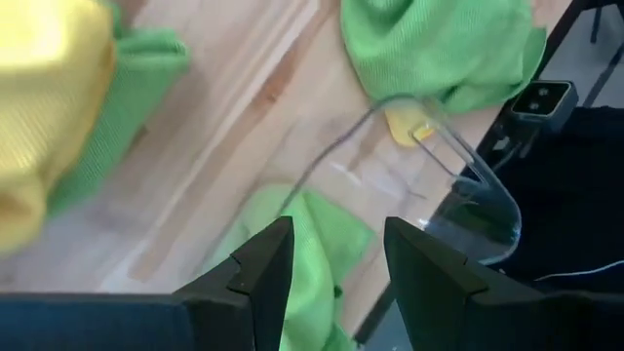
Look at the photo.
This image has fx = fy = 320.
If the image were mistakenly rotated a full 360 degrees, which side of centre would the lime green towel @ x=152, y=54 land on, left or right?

Left

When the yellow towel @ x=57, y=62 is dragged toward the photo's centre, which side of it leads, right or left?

Right

